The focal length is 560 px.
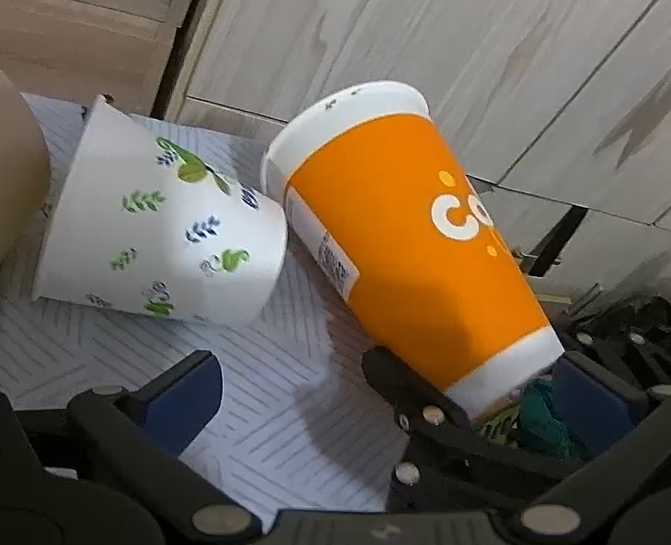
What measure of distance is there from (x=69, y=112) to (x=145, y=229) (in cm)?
12.3

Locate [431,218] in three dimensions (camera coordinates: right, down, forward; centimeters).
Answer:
(3.5, -2.0, 20.4)

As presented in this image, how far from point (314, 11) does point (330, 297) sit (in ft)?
0.968

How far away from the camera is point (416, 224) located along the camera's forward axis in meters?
0.203

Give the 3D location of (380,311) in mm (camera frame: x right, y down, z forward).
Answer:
(17, 15, 213)

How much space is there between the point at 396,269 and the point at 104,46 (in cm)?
41.9

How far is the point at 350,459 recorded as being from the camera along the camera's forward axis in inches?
8.43

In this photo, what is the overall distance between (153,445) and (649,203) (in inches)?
34.08

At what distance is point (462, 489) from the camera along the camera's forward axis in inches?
6.04

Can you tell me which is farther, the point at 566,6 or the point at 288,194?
the point at 566,6

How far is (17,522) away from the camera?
57 millimetres

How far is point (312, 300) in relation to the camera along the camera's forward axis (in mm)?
252

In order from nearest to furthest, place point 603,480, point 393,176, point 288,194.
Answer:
point 603,480 → point 393,176 → point 288,194

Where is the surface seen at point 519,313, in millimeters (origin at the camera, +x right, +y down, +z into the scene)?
(67, 16, 198)

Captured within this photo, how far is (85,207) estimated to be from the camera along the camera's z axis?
15.5 centimetres

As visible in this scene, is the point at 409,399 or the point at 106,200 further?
the point at 409,399

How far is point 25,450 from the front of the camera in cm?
7.4

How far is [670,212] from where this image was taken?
2.630 ft

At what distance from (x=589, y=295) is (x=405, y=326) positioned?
90.4 centimetres

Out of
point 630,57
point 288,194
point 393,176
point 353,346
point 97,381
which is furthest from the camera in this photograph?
point 630,57

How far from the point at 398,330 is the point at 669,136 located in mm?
622

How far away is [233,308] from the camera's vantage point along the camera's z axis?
0.194 metres

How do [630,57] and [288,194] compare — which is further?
[630,57]
